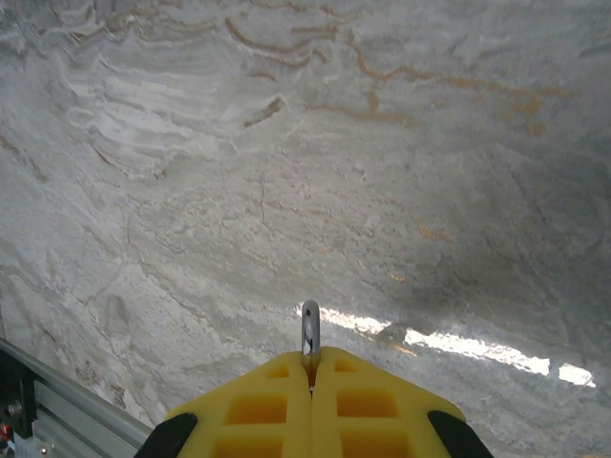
### hey which is further back, the surface at (405, 81) or the surface at (49, 252)
surface at (49, 252)

### Which is the more distant of the surface at (268, 260) and the surface at (523, 255)?
surface at (268, 260)

### does the camera sit more than 9 cm from the surface at (359, 413)
No

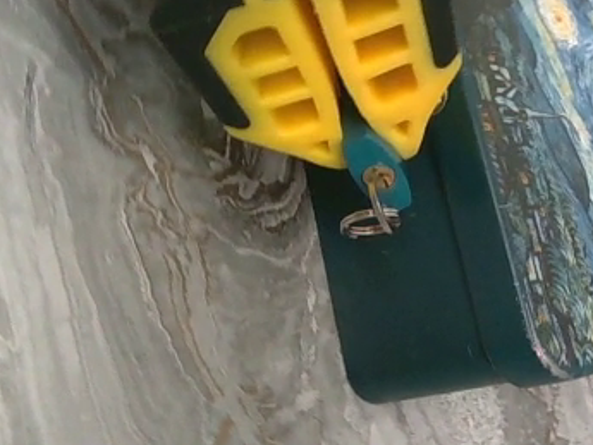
### hey which is further back, the surface at (542, 55) or the surface at (482, 157)
surface at (542, 55)

### Which is the more distant of the surface at (145, 78) and the surface at (244, 71)?
surface at (145, 78)

### does the camera sit more than 11 cm from the surface at (576, 177)
Yes

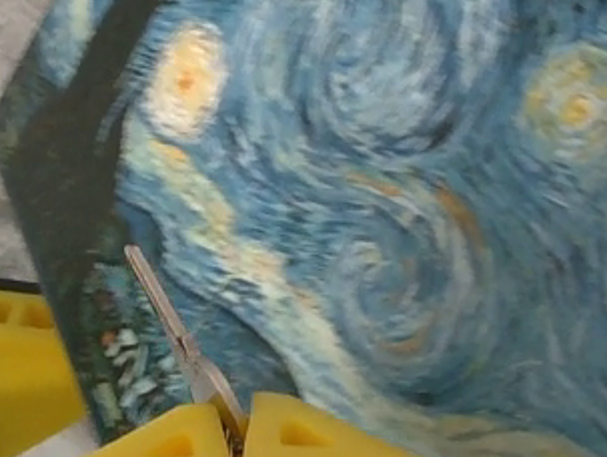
### hey which is further back, the surface at (5, 309) or the surface at (517, 281)
surface at (5, 309)

### Which is the more distant of the surface at (151, 277) and the surface at (405, 173)?
surface at (151, 277)

### does the camera sit more than 40 cm from the surface at (91, 219)
No

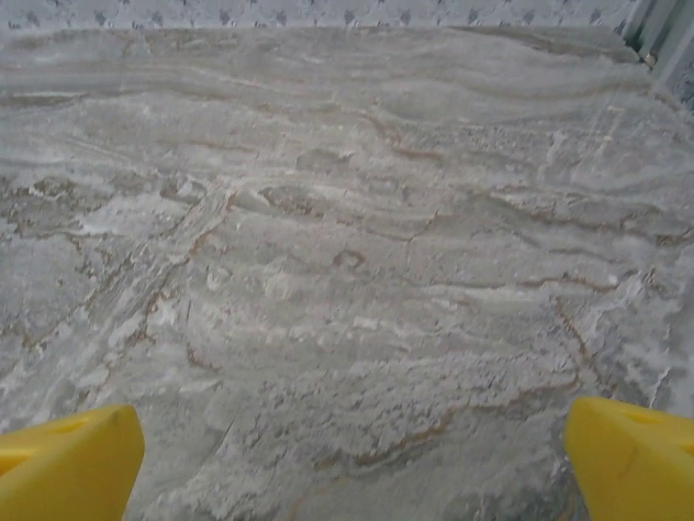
### hey which is further back, the surface at (337, 140) or the surface at (71, 372)
surface at (337, 140)

### Which is the more distant of the surface at (103, 503) and the surface at (389, 501)?
surface at (389, 501)

### does the camera sit more than 50 cm from the surface at (413, 241)
No

